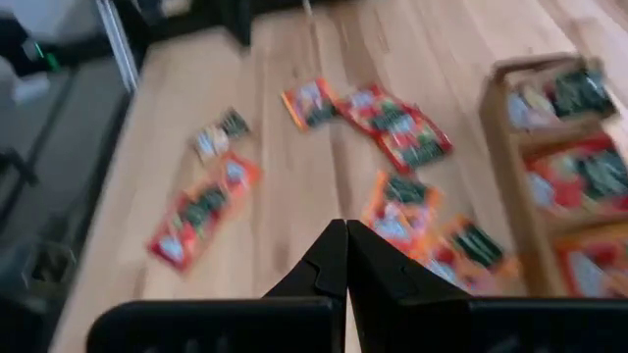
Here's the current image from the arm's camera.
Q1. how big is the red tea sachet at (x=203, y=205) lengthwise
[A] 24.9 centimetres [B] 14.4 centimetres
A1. B

